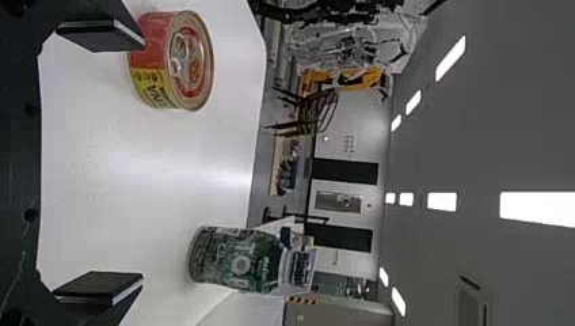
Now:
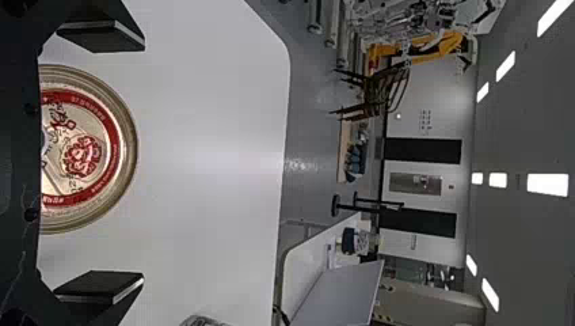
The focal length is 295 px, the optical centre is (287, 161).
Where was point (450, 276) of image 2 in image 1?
[366, 288]
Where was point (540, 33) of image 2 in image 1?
[438, 77]
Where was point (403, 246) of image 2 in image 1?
[326, 261]
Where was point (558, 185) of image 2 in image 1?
[449, 202]
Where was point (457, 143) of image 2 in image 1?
[375, 166]
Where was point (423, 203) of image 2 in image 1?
[345, 220]
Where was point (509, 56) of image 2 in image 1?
[416, 94]
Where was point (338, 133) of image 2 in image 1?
[272, 148]
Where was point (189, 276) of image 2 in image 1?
[204, 194]
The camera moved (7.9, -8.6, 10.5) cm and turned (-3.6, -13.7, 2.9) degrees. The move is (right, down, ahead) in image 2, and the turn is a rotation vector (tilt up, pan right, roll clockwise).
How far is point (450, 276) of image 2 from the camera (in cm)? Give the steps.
Match in image 1: (366, 288)
Lens distortion: small
Without the rotation = (366, 288) rotated by (3.6, 13.7, -2.9) degrees = (452, 272)
Disparity in y = 272 - 276 = -4 px, too small to triangulate
Estimated depth ≈ 903.5 cm
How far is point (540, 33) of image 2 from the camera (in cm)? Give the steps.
Match in image 1: (438, 77)
Lens distortion: small
Without the rotation = (438, 77) rotated by (3.6, 13.7, -2.9) degrees = (541, 28)
Disparity in y = 28 - 33 = -5 px, too small to triangulate
Estimated depth ≈ 461.2 cm
